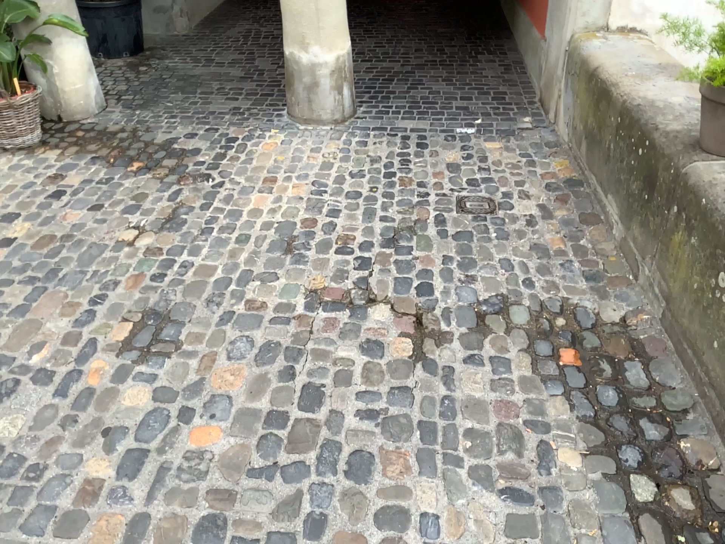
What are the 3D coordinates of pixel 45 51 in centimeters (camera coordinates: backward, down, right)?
(-370, -137, -192)

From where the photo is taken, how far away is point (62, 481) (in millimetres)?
1730

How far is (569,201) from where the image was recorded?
9.84 feet

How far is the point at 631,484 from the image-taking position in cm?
170

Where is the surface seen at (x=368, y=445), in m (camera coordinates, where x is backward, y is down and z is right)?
(-1.82, 0.52, 0.04)

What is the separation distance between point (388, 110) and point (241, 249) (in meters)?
1.80

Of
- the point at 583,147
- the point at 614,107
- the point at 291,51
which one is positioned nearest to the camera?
the point at 614,107

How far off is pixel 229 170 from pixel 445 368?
188 centimetres

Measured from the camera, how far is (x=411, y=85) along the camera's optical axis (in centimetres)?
442

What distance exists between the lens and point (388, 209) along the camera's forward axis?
2998mm

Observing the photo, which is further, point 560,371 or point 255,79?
point 255,79

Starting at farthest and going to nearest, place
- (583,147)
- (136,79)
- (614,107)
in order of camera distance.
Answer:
(136,79) > (583,147) > (614,107)

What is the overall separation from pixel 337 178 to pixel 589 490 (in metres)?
2.09

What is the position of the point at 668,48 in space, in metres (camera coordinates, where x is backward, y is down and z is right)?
(-2.94, -1.10, 1.53)

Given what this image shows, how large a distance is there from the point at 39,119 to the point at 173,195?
1241mm

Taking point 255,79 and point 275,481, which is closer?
point 275,481

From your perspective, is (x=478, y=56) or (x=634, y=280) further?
(x=478, y=56)

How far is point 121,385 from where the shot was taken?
6.70 ft

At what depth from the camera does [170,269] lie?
8.55 ft

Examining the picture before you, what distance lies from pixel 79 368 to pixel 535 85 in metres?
3.36

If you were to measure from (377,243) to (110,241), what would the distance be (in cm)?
124

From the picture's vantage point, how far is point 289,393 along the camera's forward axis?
2.00 metres

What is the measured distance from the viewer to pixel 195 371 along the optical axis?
2.09 meters
